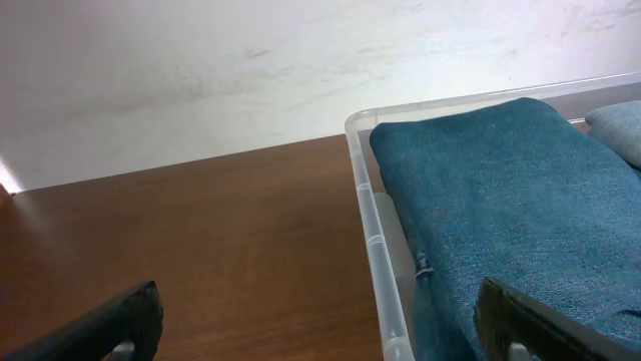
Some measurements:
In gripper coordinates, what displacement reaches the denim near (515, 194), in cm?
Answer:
It's 12.2 cm to the right, 2.5 cm down and 10.9 cm forward.
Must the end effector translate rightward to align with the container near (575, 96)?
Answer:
yep
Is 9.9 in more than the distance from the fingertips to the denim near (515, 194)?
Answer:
yep
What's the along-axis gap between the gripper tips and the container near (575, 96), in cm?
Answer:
25.0 cm from the fingertips.
